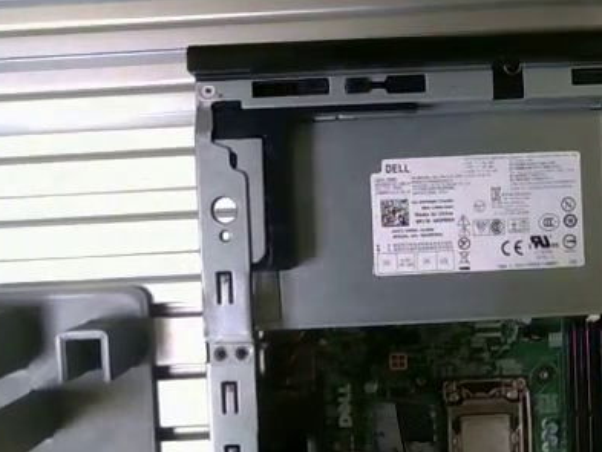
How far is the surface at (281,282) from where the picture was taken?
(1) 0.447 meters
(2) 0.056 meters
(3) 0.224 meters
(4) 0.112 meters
3
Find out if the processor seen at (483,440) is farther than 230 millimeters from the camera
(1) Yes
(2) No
1
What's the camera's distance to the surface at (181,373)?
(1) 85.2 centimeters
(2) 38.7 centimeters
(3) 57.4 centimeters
2
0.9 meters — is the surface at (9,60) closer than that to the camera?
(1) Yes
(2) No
1
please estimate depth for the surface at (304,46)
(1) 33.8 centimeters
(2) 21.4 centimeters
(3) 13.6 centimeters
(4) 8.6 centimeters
2
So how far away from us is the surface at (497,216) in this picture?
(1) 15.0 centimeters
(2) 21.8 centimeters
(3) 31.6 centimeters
2
